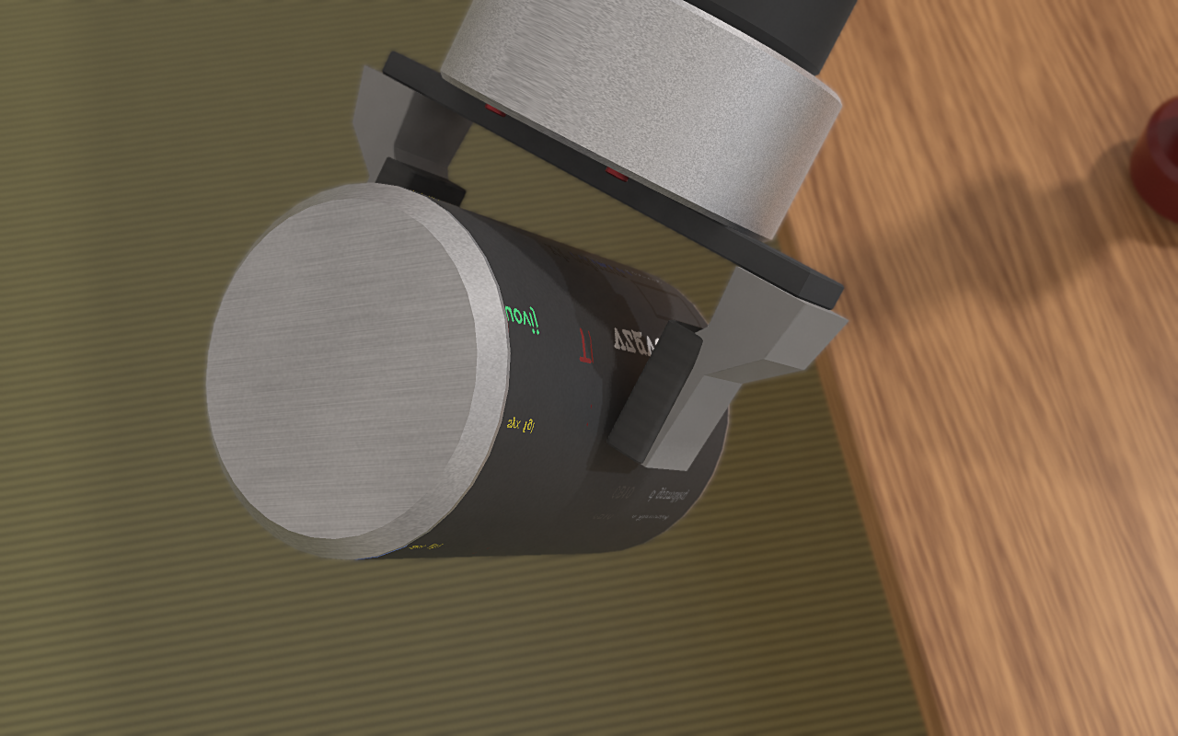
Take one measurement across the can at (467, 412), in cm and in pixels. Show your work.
Real size ≈ 7.2 cm
Edge pixels: (462, 208), (471, 557)
Size in pixels = √((471 - 462)² + (557 - 208)²) = 349 px
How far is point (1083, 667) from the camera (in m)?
0.645
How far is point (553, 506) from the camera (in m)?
0.300
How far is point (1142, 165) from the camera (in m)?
0.758
